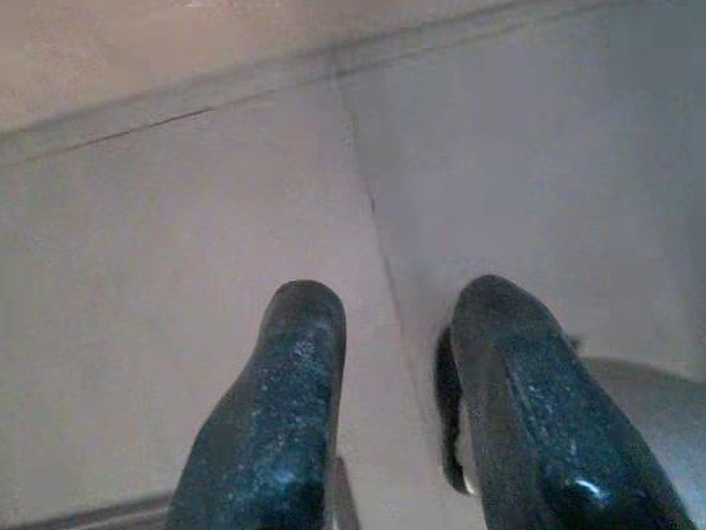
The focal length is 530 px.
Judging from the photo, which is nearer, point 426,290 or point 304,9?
point 304,9

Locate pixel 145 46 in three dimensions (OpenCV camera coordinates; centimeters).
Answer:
(-19.8, -20.8, 50.7)

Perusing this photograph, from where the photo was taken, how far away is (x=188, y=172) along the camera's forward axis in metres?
0.649

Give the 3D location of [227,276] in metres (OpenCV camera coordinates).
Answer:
(-0.152, 0.014, 0.644)

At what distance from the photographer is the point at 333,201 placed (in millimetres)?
631

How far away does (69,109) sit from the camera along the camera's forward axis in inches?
24.18

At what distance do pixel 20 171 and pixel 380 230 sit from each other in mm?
462

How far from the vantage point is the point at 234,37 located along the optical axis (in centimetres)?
52.6

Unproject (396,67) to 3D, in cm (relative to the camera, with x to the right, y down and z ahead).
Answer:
(5.0, -22.8, 60.8)

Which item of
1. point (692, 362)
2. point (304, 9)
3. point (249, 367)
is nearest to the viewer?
point (249, 367)

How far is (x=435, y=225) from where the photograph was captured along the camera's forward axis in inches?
24.31

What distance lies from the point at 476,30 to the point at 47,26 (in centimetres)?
42.7

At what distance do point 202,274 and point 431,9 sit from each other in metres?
0.398

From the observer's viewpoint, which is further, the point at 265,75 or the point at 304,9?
the point at 265,75

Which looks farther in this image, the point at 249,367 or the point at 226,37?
the point at 226,37

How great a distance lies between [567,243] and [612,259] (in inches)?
2.14

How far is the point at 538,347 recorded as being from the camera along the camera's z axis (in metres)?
0.071

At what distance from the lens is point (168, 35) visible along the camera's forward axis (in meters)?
0.496

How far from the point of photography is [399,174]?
0.621 meters

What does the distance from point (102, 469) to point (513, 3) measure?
736 mm

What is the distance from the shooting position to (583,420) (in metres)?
0.060

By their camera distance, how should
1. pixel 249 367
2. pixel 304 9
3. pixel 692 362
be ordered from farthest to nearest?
pixel 692 362
pixel 304 9
pixel 249 367

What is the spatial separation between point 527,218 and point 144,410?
51.7 cm
